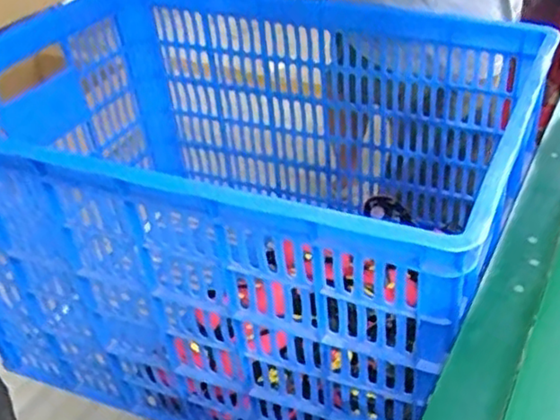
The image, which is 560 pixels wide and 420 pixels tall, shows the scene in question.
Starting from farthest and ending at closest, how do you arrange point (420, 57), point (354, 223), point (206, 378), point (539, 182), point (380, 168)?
point (380, 168), point (420, 57), point (206, 378), point (539, 182), point (354, 223)

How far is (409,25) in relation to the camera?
876 millimetres

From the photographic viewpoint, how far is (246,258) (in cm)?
60.2

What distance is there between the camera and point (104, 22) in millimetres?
1015

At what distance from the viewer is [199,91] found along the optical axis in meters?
1.082

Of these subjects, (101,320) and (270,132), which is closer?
(101,320)

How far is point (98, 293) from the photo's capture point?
0.739 m

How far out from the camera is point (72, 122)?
94.9cm

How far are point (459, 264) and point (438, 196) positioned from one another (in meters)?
0.515

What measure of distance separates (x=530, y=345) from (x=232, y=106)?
0.709 m

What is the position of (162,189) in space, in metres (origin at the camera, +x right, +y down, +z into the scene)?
(-0.100, -0.017, 0.589)

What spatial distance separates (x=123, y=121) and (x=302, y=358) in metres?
0.618

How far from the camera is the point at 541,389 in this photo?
436mm

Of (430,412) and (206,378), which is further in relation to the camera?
(206,378)

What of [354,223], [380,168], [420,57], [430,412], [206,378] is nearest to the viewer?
[430,412]

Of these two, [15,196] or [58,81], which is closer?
[15,196]

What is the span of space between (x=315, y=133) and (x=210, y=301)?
1.436ft

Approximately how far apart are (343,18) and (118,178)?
0.459m

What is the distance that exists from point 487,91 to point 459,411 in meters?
0.548

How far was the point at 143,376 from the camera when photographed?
0.808 metres

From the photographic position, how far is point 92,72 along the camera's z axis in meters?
1.037

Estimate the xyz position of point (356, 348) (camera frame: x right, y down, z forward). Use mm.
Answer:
(72, 131, 604)

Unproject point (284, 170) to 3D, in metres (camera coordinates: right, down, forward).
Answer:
(0.010, -0.065, 1.088)
